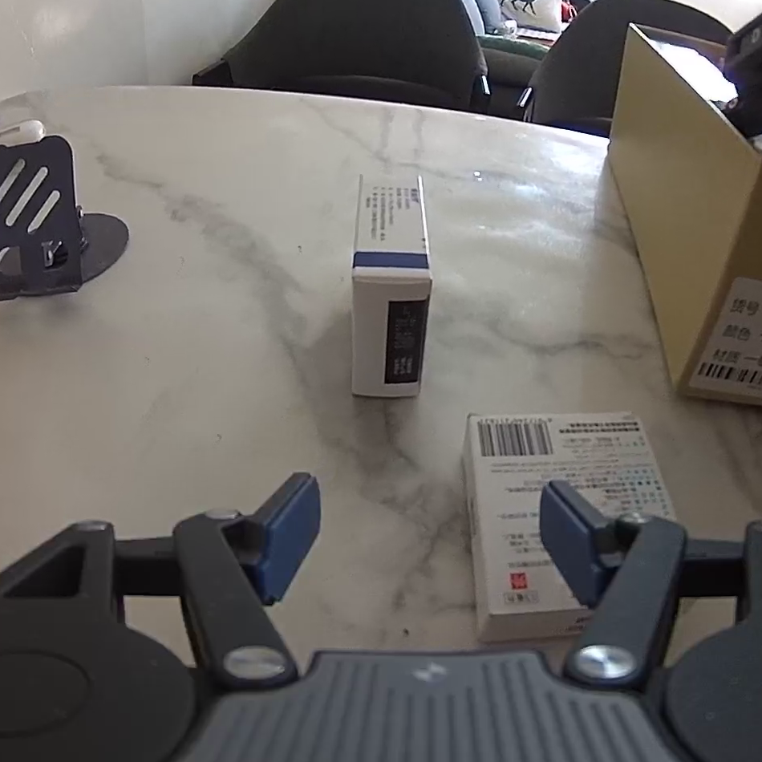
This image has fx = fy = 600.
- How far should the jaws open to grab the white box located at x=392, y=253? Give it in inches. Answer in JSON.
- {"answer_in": 1.1}
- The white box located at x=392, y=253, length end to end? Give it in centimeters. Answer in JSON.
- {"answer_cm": 9.1}
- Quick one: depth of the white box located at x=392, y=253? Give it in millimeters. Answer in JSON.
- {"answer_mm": 214}
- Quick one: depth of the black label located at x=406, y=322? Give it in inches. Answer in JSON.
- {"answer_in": 8.4}
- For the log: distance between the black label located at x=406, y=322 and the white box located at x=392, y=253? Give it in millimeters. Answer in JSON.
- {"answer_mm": 25}
